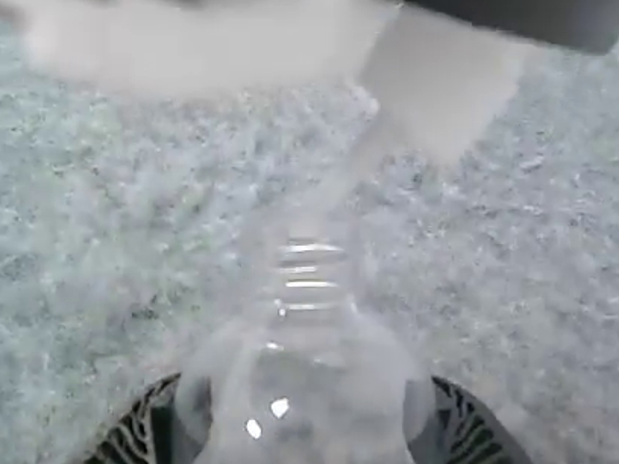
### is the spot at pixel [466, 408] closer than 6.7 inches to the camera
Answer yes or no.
Yes.

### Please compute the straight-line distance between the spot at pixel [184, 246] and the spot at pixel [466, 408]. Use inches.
7.0 inches.

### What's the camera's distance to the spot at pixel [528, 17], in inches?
3.0 inches.

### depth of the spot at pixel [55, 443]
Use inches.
8.3 inches.

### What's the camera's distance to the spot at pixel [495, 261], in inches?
11.8 inches.

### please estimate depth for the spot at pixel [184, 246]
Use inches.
10.7 inches.

